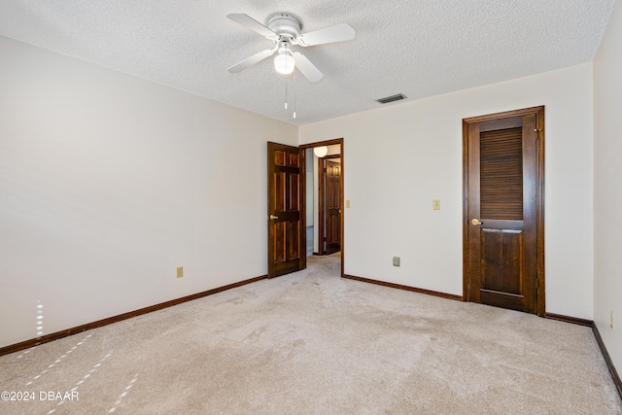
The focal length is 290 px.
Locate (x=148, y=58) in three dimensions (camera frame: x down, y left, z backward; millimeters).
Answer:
(-1320, 1445, -2611)

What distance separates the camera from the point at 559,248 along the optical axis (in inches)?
111

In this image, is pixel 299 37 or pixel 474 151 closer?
pixel 299 37

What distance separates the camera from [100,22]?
2.08m

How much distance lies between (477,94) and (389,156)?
1.20m

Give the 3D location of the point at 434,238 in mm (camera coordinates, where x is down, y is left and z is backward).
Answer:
(377, -1503, -3568)

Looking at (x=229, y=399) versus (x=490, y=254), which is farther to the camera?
(x=490, y=254)

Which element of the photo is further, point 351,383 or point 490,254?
point 490,254

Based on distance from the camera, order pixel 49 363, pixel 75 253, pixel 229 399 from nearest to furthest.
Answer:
pixel 229 399 → pixel 49 363 → pixel 75 253

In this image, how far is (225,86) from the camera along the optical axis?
10.6ft

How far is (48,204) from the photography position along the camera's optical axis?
2465mm

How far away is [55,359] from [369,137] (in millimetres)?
3954

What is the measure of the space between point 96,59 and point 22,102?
68 cm

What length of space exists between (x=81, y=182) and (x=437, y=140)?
3.74 metres

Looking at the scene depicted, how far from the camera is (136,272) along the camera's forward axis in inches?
119

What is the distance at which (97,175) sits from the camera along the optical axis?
2744 mm

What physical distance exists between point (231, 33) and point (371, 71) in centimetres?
135

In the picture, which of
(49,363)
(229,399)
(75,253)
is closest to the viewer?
(229,399)

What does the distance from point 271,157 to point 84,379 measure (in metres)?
3.20

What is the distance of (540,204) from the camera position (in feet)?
9.45

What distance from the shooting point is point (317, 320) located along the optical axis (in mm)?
2850

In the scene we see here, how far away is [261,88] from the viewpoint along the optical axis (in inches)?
130

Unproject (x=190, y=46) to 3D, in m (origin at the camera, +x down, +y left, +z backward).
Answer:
(-1.32, 0.99, -2.40)
